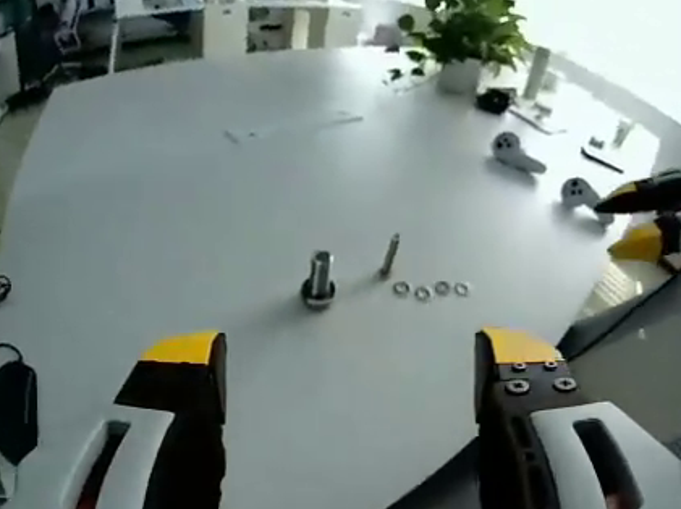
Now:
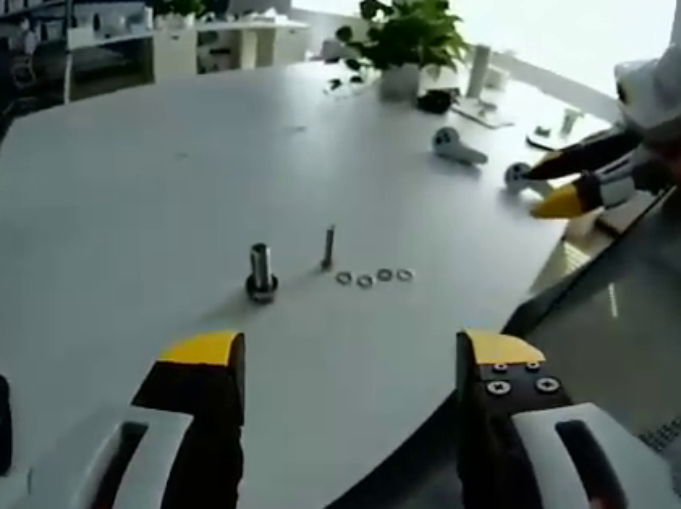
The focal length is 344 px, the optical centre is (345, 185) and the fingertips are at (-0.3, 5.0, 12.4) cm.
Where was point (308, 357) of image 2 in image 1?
[360, 371]
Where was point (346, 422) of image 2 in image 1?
[392, 440]
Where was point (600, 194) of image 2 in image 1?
[680, 239]
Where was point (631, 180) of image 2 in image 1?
out of view
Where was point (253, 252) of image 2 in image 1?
[314, 260]
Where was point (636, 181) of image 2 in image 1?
out of view
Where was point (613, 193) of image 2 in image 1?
out of view
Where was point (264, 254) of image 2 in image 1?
[327, 262]
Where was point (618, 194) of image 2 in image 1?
out of view
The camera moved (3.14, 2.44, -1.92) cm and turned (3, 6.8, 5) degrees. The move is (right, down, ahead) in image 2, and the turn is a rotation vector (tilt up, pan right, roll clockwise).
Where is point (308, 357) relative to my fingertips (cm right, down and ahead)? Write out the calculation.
Match in image 1: (360, 371)
Lens distortion: too large to triangulate
Estimated depth ≈ 29.4 cm
Right of the camera ≈ -3.5 cm
Down from the camera ≈ 16.3 cm
From the fingertips = (right, down, depth) − fingertips = (-3.5, 16.3, 29.4) − (-0.3, 5.0, 12.4) = (-3.2, 11.3, 17.0) cm
Is that point where the fingertips would close? no
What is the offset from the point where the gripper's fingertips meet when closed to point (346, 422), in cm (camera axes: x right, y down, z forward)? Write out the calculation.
Match in image 1: (392, 440)
Lens distortion: too large to triangulate
Estimated depth ≈ 24.0 cm
Right of the camera ≈ 0.1 cm
Down from the camera ≈ 20.1 cm
From the fingertips = (right, down, depth) − fingertips = (0.1, 20.1, 24.0) − (-0.3, 5.0, 12.4) = (0.4, 15.1, 11.6) cm
Is that point where the fingertips would close? no
